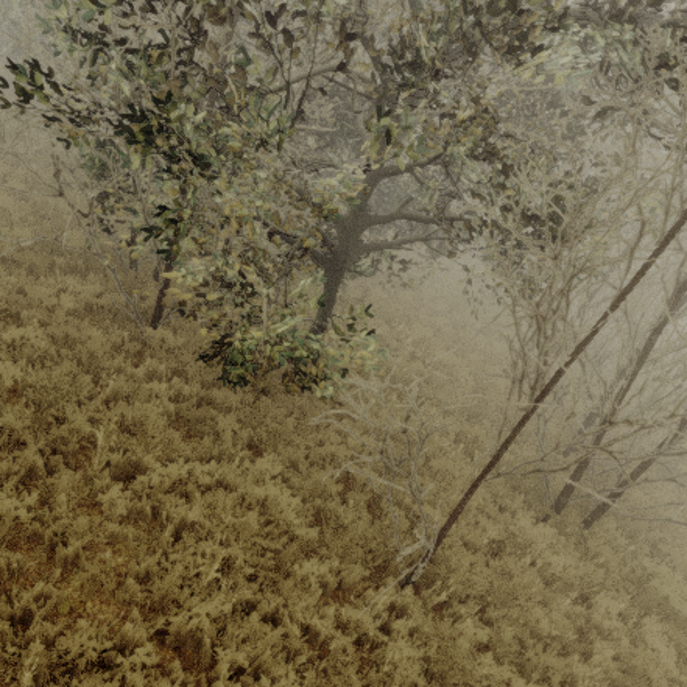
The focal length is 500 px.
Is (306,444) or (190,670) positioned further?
(306,444)

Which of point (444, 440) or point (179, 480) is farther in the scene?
point (444, 440)

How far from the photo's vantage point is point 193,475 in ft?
20.5

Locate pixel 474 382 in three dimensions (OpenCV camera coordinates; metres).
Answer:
(3.18, 0.98, 12.56)

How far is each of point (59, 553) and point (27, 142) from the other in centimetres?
1436

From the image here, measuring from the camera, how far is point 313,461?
7.44 metres

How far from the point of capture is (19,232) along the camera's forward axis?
9.11 meters

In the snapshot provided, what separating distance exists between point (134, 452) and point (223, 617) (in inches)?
93.2

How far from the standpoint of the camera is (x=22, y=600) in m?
3.88

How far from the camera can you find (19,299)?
7.48m

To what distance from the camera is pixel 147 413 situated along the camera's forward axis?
6.63 m

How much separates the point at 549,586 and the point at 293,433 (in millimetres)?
4215

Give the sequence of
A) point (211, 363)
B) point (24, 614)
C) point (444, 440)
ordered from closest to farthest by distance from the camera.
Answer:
point (24, 614)
point (211, 363)
point (444, 440)

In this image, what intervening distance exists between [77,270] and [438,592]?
864cm

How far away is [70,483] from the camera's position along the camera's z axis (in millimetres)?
5001

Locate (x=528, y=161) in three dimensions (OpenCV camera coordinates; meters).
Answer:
(2.00, -1.98, 5.67)

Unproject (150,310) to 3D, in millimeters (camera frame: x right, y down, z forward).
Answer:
(-3697, -611, 9246)

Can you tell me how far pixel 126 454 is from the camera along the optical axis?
5.78 meters

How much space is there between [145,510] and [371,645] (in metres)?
2.88

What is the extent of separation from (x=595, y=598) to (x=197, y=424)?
5.99 meters

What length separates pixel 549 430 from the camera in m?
11.6

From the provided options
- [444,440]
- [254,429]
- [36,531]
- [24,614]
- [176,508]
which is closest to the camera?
[24,614]

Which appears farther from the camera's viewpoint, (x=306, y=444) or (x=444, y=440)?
(x=444, y=440)
